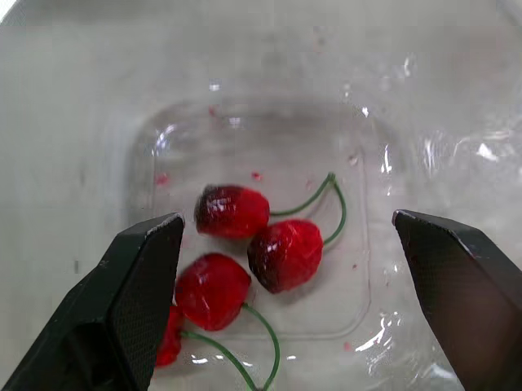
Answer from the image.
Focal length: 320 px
- I'd like to know the width of the cherries. Report lengths in mm.
- 33mm
- For this image, determine the depth of the cherries. Report lengths in mm.
- 130mm
